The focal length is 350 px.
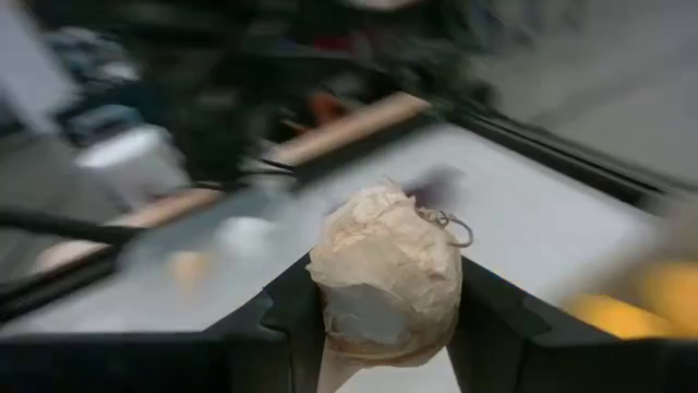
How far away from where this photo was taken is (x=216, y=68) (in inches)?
9.65

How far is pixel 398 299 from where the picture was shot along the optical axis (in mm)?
78

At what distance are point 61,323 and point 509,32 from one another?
4020 mm

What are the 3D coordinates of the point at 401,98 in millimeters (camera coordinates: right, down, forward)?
(99, -198, 708)

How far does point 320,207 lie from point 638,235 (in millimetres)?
351

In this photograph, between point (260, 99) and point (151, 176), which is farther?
point (151, 176)

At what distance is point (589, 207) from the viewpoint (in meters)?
0.355

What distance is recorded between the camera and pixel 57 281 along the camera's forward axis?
50.4 centimetres

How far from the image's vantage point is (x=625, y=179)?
1.145 feet

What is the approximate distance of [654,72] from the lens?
2213 mm

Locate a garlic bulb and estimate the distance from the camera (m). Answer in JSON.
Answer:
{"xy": [384, 276], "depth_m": 0.078}

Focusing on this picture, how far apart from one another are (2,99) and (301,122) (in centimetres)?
315.6

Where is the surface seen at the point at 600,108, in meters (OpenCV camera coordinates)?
(1.460, -0.526, 2.064)

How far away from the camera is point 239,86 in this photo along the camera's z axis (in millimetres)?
252

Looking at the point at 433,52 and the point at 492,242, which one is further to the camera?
the point at 433,52

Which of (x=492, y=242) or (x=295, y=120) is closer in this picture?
(x=492, y=242)

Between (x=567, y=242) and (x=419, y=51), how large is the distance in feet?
6.998

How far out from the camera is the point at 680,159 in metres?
1.546
